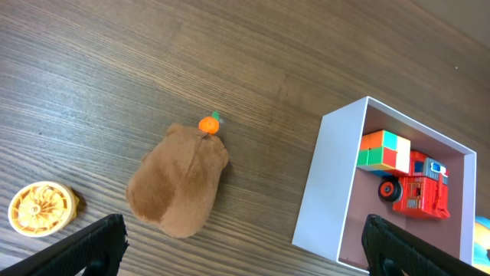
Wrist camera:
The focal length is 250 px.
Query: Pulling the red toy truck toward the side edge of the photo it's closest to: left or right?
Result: right
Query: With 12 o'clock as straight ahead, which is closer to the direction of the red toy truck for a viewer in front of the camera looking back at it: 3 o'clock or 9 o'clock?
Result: 9 o'clock
